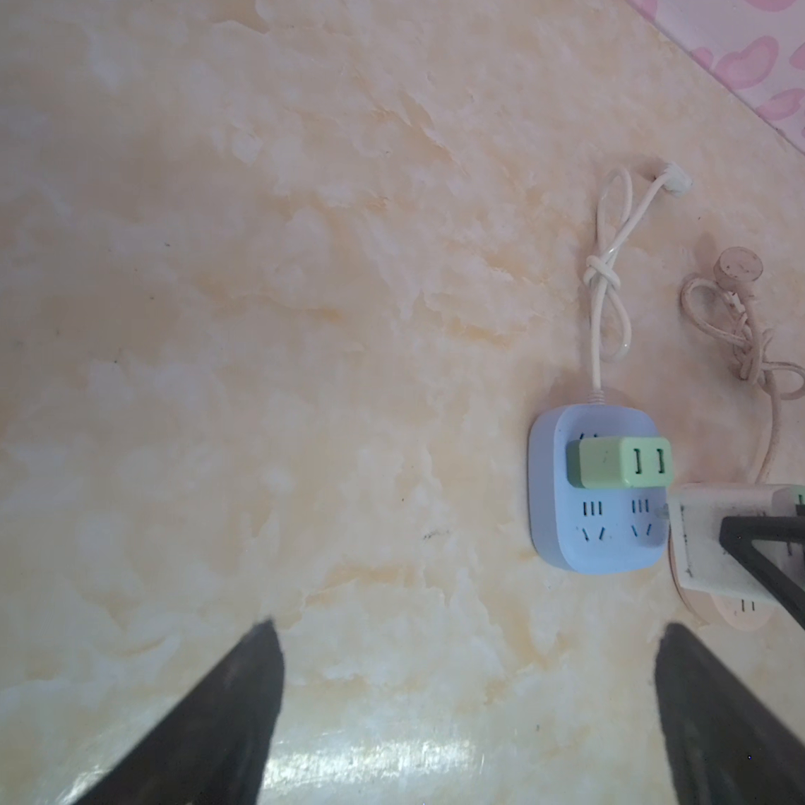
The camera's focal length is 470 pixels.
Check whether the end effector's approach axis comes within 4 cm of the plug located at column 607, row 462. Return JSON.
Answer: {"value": false}
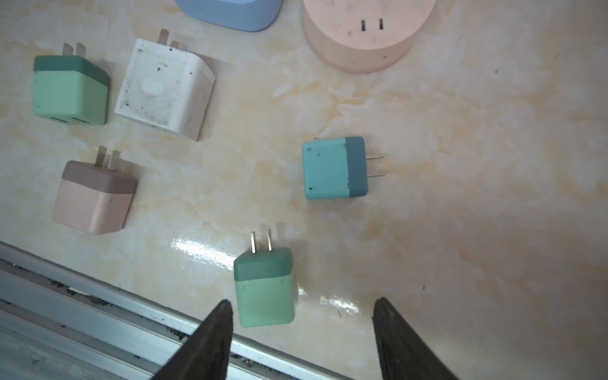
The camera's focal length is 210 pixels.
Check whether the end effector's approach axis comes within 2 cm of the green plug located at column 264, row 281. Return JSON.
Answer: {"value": false}
